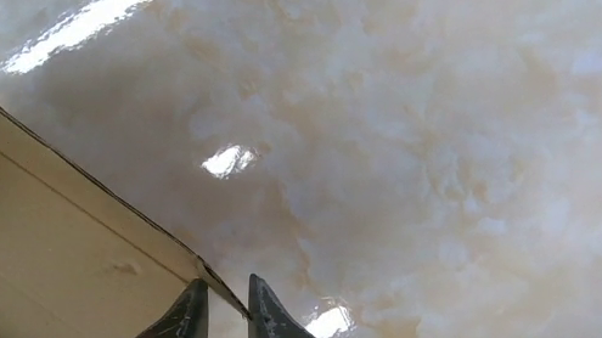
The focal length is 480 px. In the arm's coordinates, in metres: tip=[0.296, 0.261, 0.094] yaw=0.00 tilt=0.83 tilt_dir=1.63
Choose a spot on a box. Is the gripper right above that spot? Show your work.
Box: pixel (4, 257)
Where the gripper would land: (241, 260)
Gap right in the picture ≈ -0.121 m
Gap up in the picture ≈ 0.000 m
Picture right, in the arm's axes = (cos(yaw), sin(yaw)) = (cos(0.00), sin(0.00)) = (1.000, 0.000)
Picture up, in the arm's axes = (-sin(yaw), cos(yaw)) = (0.000, 1.000)
Move = gap right × picture right + gap up × picture up = -0.121 × (1.000, 0.000) + 0.000 × (0.000, 1.000) = (-0.121, 0.000) m
New position = tip + move = (0.296, 0.261) + (-0.121, 0.000) = (0.175, 0.261) m
Length of the move = √((-0.121)² + 0.000²) = 0.121 m
Lined up (within 0.02 m)? 0.121 ≥ 0.02, so no
